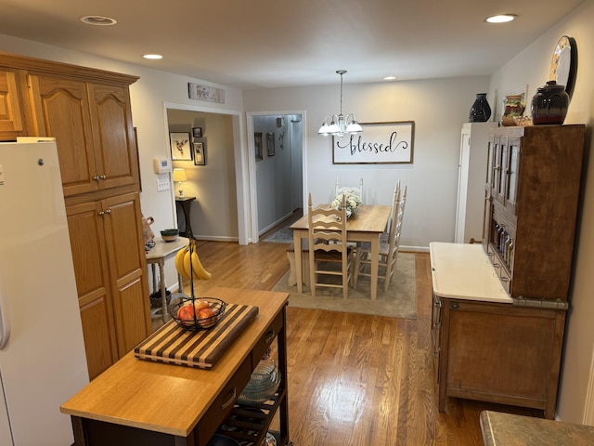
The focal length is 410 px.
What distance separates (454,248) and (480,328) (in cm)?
98

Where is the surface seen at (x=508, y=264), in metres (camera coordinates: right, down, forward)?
(1.26, 0.25, 2.43)

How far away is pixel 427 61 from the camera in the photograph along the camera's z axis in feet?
13.4

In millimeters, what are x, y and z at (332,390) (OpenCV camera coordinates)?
(243, 1140, 2771)

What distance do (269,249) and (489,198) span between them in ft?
12.5

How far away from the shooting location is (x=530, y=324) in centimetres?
228

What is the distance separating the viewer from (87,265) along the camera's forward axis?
2.51 meters

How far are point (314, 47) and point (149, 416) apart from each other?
2890 millimetres

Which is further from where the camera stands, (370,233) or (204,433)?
(370,233)

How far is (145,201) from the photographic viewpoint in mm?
4059

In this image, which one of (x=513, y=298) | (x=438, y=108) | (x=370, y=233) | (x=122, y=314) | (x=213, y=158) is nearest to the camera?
(x=513, y=298)

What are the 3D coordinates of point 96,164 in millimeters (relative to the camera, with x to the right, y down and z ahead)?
(-1250, -363, 2547)

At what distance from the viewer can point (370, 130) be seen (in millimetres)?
5789

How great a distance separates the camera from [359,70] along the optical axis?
177 inches

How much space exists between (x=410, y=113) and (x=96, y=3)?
4403 millimetres

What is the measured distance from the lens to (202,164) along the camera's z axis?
21.6ft

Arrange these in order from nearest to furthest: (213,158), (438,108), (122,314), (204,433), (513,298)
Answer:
(204,433) < (513,298) < (122,314) < (438,108) < (213,158)

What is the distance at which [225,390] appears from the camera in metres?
1.40

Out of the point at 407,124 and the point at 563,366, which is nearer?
the point at 563,366

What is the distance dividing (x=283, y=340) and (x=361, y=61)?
295 centimetres

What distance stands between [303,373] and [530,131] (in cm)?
214

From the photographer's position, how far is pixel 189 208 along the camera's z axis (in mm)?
6797
